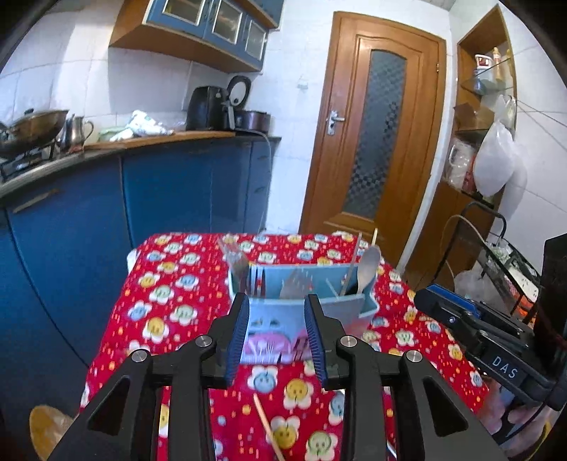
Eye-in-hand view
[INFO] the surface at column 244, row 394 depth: 20.3 centimetres
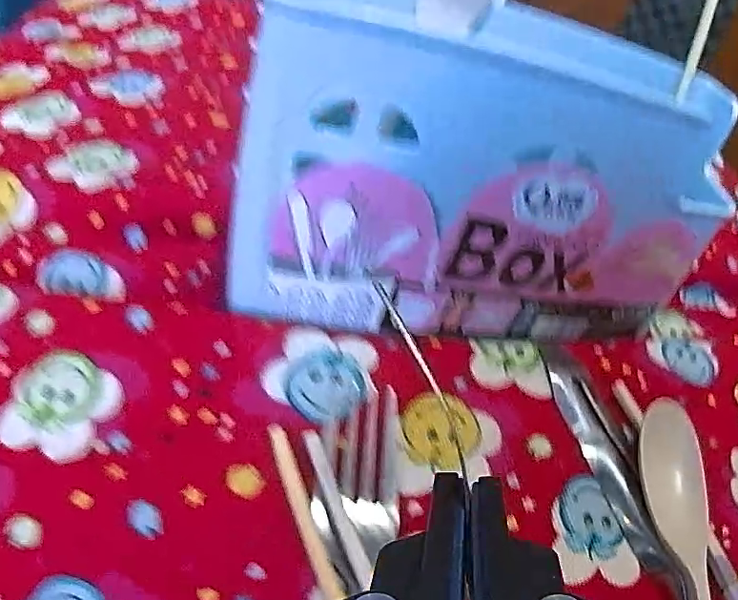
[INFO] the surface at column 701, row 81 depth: 21.4 centimetres
